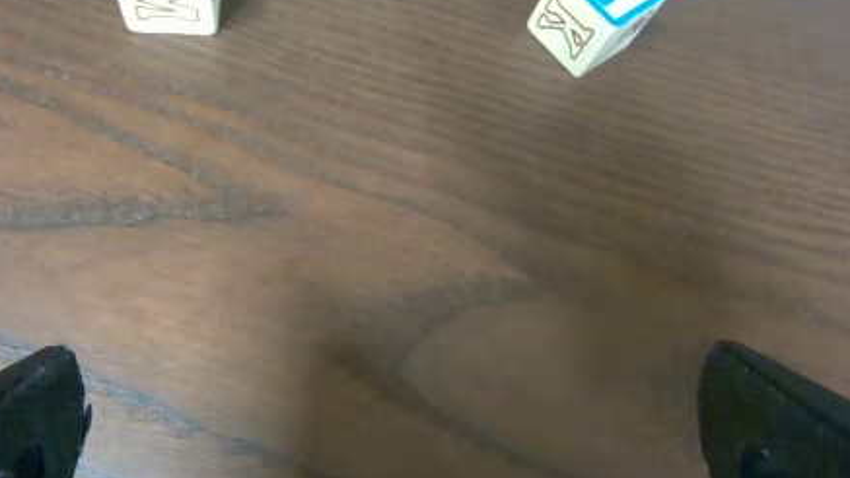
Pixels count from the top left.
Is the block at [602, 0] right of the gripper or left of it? Right.
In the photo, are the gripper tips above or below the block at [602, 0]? Below.
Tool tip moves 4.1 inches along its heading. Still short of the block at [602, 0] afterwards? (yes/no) Yes.
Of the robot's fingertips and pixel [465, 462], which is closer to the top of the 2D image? The robot's fingertips.
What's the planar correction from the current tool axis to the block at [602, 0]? Right by 2.8 inches, up by 1.3 inches.
